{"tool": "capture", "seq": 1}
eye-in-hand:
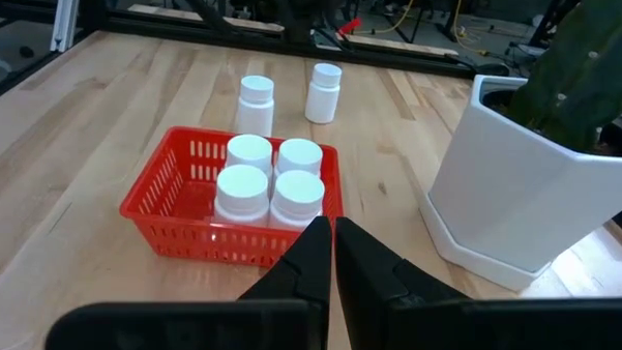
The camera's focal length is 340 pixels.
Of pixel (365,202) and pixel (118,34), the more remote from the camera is pixel (118,34).
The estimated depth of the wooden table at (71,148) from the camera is 13.5 inches.
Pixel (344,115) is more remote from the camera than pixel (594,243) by 5.2 inches.
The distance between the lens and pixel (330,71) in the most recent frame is 16.6 inches.
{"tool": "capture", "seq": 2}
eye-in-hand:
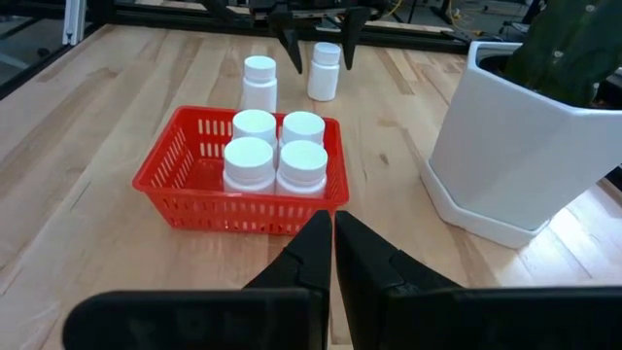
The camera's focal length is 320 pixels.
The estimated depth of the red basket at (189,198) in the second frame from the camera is 8.8 inches.
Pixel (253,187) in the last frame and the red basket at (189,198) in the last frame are 1.8 inches apart.
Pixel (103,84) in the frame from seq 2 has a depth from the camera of 16.6 inches.
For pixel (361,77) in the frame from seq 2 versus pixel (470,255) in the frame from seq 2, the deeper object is pixel (361,77) in the frame from seq 2.
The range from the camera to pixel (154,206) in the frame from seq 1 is 10.3 inches.
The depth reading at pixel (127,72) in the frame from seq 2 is 17.8 inches.
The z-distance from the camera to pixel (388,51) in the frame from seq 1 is 26.9 inches.
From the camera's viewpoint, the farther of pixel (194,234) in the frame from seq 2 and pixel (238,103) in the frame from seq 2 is pixel (238,103) in the frame from seq 2.
